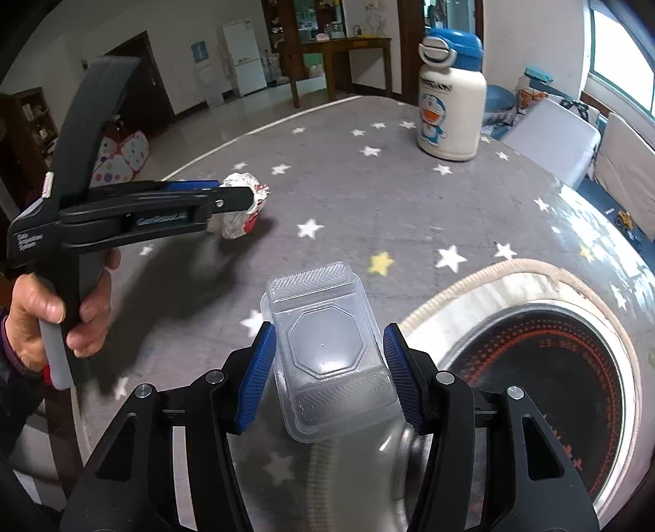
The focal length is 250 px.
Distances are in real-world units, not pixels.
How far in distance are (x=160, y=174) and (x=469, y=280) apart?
8.693 ft

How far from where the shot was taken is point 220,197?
0.149 m

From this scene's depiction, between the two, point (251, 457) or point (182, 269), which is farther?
point (182, 269)

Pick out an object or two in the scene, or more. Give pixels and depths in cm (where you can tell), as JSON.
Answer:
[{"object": "clear plastic clamshell box", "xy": [325, 343]}, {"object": "ball", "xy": [238, 224], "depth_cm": 19.5}, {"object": "round built-in cooktop", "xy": [548, 368]}]

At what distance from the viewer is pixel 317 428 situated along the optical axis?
4.14 inches

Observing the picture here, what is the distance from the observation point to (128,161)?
198.2cm

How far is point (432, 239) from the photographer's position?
21.0cm

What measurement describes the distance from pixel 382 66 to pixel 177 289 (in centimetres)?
282.4

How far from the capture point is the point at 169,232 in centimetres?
10.7

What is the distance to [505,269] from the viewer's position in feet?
0.594

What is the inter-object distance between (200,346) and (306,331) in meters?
0.100

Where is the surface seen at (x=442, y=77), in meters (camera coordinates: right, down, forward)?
(0.126, -0.209, 0.203)

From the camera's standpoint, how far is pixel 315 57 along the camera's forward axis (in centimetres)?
319.2

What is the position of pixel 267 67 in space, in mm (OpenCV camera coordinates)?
(-1081, -3428, 3307)

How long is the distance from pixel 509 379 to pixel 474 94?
0.287 m

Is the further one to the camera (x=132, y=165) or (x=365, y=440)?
(x=132, y=165)

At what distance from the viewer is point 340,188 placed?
267mm
